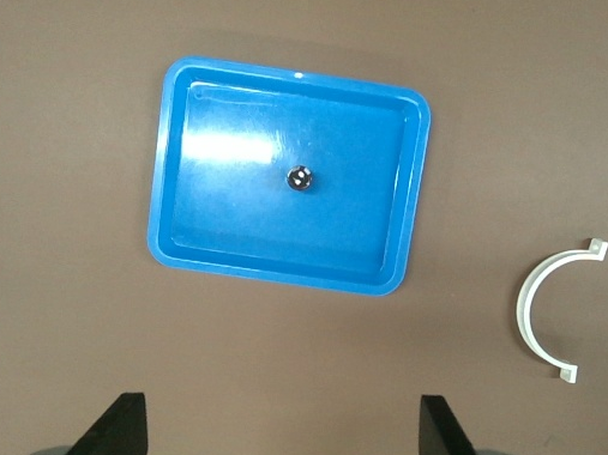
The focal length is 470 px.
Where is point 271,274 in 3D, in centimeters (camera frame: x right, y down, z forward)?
(-4.2, 6.2, 60.1)

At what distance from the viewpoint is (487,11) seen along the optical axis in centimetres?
59.8

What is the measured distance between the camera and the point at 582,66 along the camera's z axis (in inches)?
23.74

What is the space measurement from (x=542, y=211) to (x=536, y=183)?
0.038 metres

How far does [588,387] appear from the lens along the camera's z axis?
639 mm

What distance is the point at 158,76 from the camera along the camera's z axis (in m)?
0.606

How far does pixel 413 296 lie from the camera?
0.629m

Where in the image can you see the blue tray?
(164, 193)

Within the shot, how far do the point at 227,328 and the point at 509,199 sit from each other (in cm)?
41.9

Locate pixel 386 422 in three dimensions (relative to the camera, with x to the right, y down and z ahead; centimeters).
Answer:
(11.7, 27.6, 64.4)

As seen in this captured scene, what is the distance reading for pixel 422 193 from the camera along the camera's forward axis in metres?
0.617

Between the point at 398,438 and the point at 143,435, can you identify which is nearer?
the point at 143,435

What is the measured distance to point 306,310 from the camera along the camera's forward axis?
63.0 cm

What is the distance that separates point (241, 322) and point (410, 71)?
401 mm

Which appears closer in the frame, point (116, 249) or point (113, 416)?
point (113, 416)

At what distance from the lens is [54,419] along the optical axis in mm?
645

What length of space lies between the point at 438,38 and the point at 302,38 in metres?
0.174
